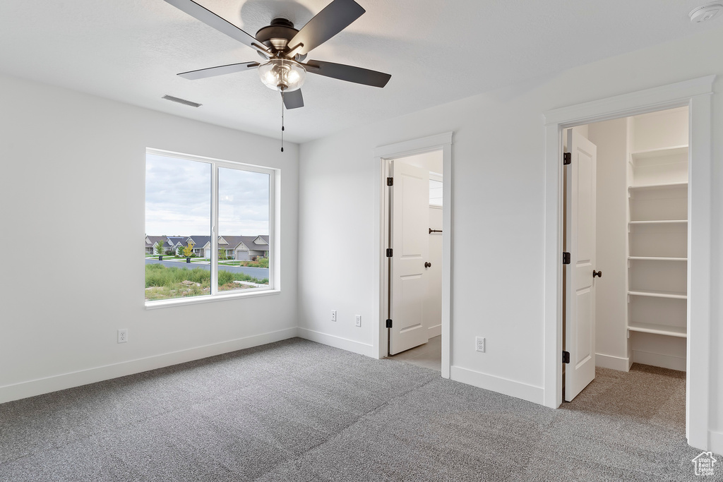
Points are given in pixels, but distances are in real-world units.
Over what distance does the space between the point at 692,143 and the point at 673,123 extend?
1.92m

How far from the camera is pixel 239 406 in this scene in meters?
2.81

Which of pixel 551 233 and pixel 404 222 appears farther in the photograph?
pixel 404 222

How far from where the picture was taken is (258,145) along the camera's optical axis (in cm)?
449

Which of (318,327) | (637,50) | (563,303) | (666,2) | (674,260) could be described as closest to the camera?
(666,2)

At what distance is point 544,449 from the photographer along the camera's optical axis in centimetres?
223

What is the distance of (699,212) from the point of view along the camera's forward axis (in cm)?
222

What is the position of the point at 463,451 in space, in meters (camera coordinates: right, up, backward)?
(0.59, -1.22, -2.22)

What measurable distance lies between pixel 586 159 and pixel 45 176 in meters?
4.36

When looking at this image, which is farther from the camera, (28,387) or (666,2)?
(28,387)

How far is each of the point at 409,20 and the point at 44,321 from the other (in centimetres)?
348

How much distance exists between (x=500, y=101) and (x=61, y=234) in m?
3.73

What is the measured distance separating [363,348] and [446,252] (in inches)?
58.2

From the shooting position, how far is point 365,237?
4.16 meters

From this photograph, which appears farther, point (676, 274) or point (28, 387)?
point (676, 274)

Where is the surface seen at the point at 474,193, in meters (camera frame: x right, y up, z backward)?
(0.96, 0.41, -3.24)

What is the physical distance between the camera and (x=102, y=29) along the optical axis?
2.24 metres

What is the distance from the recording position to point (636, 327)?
3.68 meters

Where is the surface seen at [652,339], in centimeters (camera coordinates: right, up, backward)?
(289, -97, -380)

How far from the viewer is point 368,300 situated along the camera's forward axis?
414 cm

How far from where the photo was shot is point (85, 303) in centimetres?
325

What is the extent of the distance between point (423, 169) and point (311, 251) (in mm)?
1680

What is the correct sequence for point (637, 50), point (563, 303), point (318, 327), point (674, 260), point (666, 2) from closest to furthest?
point (666, 2)
point (637, 50)
point (563, 303)
point (674, 260)
point (318, 327)
